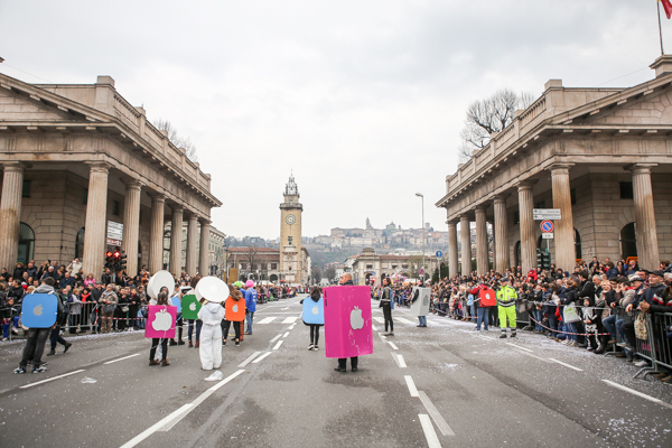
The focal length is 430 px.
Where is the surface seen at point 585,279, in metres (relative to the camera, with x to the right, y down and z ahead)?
(7.34, 1.63, 12.73)

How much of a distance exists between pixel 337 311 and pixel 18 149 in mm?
22095

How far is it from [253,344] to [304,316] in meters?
2.31

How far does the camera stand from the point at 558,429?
491cm

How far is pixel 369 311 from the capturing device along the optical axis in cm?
865

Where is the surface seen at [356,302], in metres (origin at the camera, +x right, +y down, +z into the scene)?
(0.41, 1.56, 8.52)

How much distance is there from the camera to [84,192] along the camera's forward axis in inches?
1088

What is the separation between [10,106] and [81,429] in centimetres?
2378

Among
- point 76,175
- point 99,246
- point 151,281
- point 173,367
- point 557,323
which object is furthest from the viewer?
point 76,175

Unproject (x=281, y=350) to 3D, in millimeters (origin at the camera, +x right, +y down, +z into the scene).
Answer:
(-1411, 3273, 11227)

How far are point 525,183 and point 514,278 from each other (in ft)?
22.6

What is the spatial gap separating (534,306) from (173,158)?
92.7ft

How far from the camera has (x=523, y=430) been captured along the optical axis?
4.87 m

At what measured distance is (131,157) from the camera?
25531 millimetres

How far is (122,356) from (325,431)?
25.1 ft

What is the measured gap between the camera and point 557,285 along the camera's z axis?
14258 millimetres

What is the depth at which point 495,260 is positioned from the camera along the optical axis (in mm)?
29344

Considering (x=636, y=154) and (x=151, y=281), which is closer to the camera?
(x=151, y=281)

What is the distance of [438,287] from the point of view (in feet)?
98.4

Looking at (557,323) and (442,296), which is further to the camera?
(442,296)

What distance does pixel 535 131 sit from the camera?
22.2 m

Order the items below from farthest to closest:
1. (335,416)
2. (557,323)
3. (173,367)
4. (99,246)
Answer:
(99,246) → (557,323) → (173,367) → (335,416)

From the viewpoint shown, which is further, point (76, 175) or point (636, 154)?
point (76, 175)
